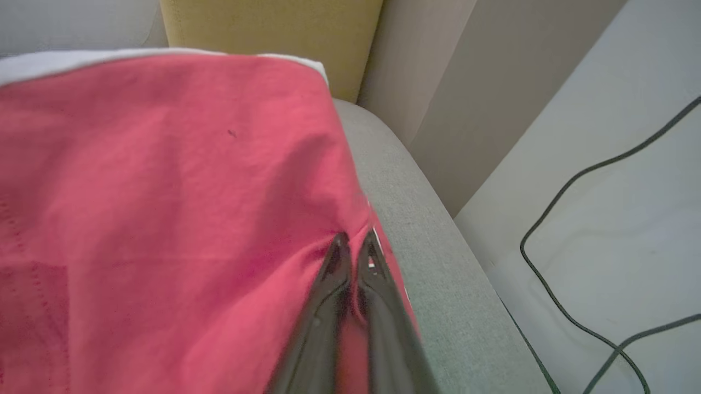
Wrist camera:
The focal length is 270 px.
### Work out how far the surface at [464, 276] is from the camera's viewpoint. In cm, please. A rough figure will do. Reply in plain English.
From the viewpoint of this photo, the surface at [464, 276] is 23 centimetres away.

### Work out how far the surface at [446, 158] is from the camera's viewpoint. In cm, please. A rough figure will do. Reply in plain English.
From the viewpoint of this photo, the surface at [446, 158] is 45 centimetres away.

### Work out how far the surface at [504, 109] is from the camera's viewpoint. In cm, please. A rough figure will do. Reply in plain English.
From the viewpoint of this photo, the surface at [504, 109] is 41 centimetres away.

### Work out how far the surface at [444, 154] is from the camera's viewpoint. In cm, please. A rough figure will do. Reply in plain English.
From the viewpoint of this photo, the surface at [444, 154] is 44 centimetres away.

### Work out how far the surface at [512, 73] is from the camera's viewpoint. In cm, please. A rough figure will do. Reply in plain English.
From the viewpoint of this photo, the surface at [512, 73] is 37 centimetres away.

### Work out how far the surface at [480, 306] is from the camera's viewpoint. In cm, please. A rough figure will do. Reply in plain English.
From the viewpoint of this photo, the surface at [480, 306] is 22 centimetres away.

